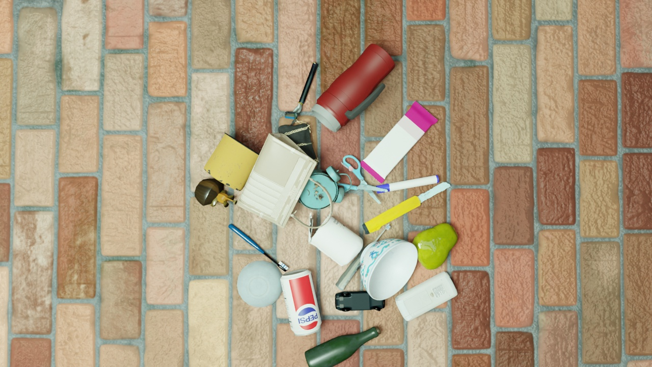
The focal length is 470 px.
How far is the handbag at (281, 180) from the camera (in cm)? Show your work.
Edges: (295, 143), (258, 216)
True size parallel to the image plane ≈ 17.3 cm
Apparent size = √((295 − 258)² + (216 − 143)²) = 82 px
Distance = focal length × true size / apparent size = 470 × 17.3 / 82 = 99.2 cm
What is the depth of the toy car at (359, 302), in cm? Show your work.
Edges: (334, 302), (385, 300)
True size parallel to the image plane ≈ 11.3 cm
Apparent size = √((385 − 334)² + (302 − 300)²) = 51 px
Distance = focal length × true size / apparent size = 470 × 11.3 / 51 = 104.1 cm
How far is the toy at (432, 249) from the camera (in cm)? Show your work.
Edges: (417, 254), (457, 238)
True size parallel to the image plane ≈ 9.7 cm
Apparent size = √((457 − 417)² + (254 − 238)²) = 43 px
Distance = focal length × true size / apparent size = 470 × 9.7 / 43 = 106.0 cm
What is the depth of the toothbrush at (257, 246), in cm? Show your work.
Edges: (228, 224), (287, 270)
True size parallel to the image plane ≈ 16.8 cm
Apparent size = √((287 − 228)² + (270 − 224)²) = 75 px
Distance = focal length × true size / apparent size = 470 × 16.8 / 75 = 105.3 cm
